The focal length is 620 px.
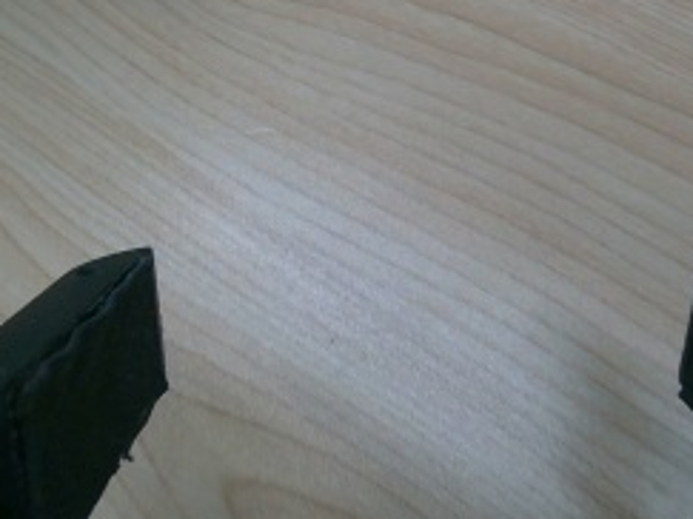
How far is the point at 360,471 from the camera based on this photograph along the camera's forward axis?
0.384 ft

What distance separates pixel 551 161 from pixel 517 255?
25mm

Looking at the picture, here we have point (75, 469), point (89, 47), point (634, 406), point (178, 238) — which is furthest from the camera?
point (89, 47)

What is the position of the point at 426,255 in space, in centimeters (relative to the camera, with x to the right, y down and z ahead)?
(1.7, -0.1, 13.2)

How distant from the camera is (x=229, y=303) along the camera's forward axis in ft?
0.432

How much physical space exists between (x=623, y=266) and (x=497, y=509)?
5.5 centimetres

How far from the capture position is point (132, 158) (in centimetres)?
14.7

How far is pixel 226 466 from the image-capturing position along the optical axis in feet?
0.392

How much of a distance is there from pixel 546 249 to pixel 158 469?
0.089 m

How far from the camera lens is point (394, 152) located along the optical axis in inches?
5.61

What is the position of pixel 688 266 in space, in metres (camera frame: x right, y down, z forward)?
(0.072, 0.001, 0.127)

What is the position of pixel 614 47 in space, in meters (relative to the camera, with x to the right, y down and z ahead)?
(0.067, -0.053, 0.149)

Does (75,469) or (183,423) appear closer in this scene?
(75,469)

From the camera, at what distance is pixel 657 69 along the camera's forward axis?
0.146m

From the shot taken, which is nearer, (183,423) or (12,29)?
(183,423)

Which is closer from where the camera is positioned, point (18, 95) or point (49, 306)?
point (49, 306)

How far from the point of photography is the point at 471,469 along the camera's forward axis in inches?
4.55

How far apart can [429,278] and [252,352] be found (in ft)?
0.129

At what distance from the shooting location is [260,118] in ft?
0.488

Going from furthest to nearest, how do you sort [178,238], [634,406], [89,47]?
1. [89,47]
2. [178,238]
3. [634,406]

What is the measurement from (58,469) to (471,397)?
0.077 metres

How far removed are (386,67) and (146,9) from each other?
0.220 ft

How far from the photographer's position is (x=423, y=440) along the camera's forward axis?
4.65 inches
